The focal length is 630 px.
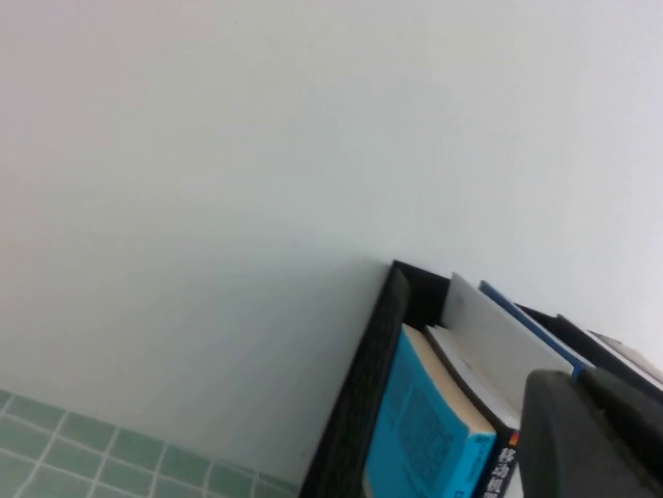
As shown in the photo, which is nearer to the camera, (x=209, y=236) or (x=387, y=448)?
(x=387, y=448)

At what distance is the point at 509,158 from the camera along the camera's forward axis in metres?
0.61

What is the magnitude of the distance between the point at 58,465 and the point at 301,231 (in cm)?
29.7

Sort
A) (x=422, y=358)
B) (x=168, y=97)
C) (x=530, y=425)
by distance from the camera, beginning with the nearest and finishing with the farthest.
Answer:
1. (x=530, y=425)
2. (x=422, y=358)
3. (x=168, y=97)

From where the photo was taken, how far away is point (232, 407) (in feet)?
2.13

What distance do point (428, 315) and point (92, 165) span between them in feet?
1.08

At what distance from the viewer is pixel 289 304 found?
0.62 m

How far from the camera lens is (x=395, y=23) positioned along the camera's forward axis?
0.56 meters

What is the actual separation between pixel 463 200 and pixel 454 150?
0.05 meters

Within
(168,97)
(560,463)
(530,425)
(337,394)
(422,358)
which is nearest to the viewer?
(560,463)

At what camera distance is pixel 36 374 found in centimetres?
60.9

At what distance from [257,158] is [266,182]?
0.077ft

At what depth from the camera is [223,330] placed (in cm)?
62.2

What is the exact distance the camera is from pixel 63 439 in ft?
1.92

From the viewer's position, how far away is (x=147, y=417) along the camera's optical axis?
0.64 m

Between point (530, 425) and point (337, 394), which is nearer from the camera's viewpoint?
point (530, 425)

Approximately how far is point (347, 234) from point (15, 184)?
30.1 cm

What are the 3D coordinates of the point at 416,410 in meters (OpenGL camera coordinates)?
(0.058, -0.107, -0.436)

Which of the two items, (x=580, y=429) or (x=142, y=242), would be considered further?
(x=142, y=242)

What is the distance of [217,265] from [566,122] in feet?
1.18

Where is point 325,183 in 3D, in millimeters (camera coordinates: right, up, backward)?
(-7, 68, -592)

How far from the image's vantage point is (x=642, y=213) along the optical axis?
0.64 metres

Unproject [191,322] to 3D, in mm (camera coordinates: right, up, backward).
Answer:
(-138, -65, -615)
